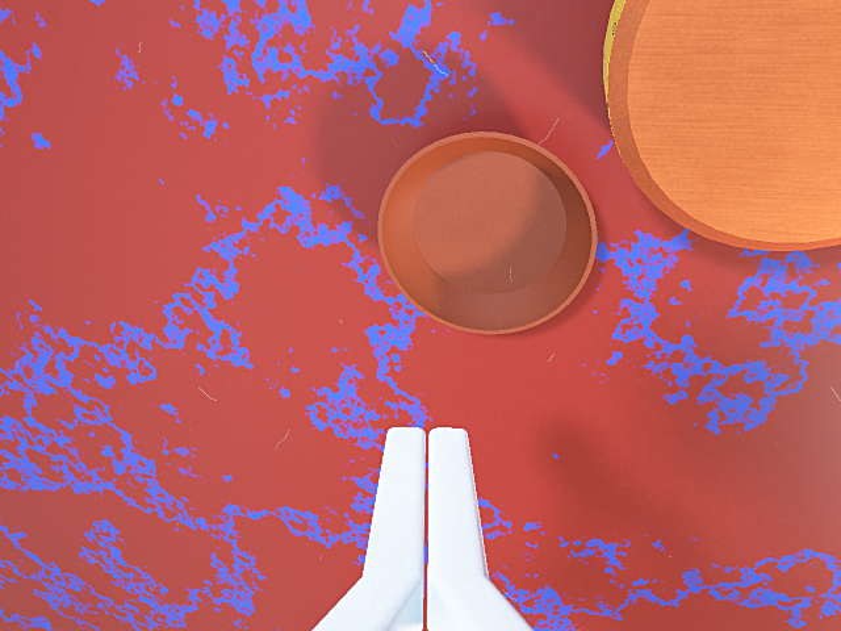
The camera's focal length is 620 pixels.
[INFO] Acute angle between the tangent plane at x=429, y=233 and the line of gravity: 90 degrees
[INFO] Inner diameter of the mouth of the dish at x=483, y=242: 2.4 inches
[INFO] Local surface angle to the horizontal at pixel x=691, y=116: 0 degrees
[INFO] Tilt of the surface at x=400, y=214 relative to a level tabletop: 56 degrees
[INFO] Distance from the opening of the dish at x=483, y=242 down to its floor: 0.4 inches
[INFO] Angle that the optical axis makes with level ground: 56 degrees
